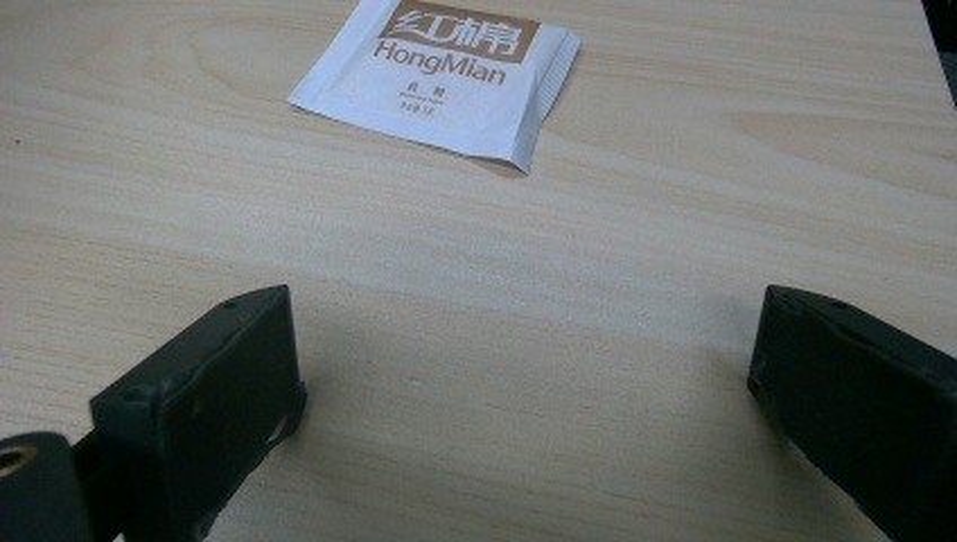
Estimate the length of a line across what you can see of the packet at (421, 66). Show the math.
Physical span ≈ 6.6 cm
Endpoints: (333, 42), (551, 102)
Apparent span = √((551 − 333)² + (102 − 42)²) = 226 px
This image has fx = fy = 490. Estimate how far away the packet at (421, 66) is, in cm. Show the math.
Distance = focal length × physical span ÷ apparent span = 490 × 6.6 ÷ 226 = 14.3 cm
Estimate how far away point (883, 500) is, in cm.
6.3
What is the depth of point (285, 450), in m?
0.093
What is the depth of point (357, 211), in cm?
11.7
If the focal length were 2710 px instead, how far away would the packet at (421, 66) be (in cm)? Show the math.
Distance = focal length × physical span ÷ apparent span = 2710 × 6.6 ÷ 226 = 79.1 cm
